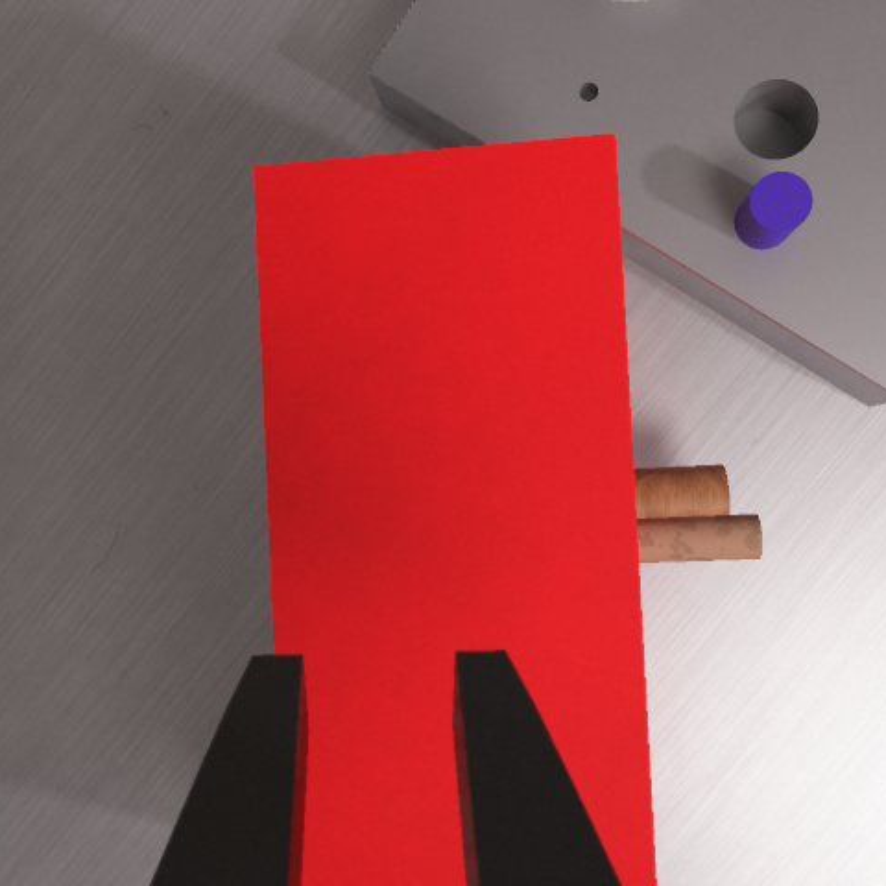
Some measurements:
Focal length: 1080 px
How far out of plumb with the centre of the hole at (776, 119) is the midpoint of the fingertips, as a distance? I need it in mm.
138
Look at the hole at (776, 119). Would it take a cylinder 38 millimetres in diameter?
no
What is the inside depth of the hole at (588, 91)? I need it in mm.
7
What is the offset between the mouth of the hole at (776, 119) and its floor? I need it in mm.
24
